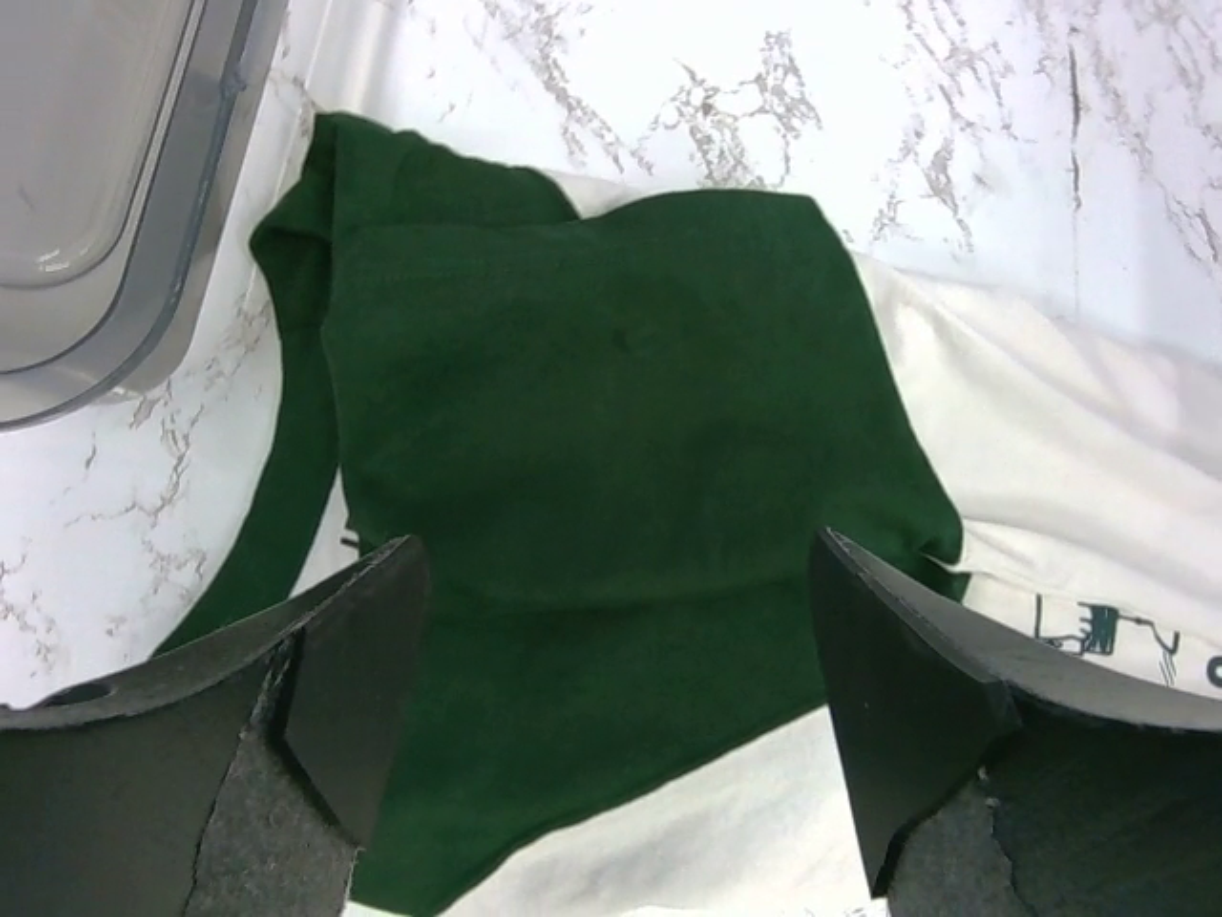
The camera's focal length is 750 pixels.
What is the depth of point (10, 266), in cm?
24.4
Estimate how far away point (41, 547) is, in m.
0.233
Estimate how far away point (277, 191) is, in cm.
26.8
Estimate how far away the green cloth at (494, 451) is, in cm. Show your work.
Physical size ≈ 25.9 cm
Edge pixels: (185, 619), (848, 260)
Size in pixels = √((848 − 185)² + (619 − 260)²) = 754 px
Distance = focal length × physical size ÷ size in pixels = 750 × 25.9 ÷ 754 = 25.8 cm
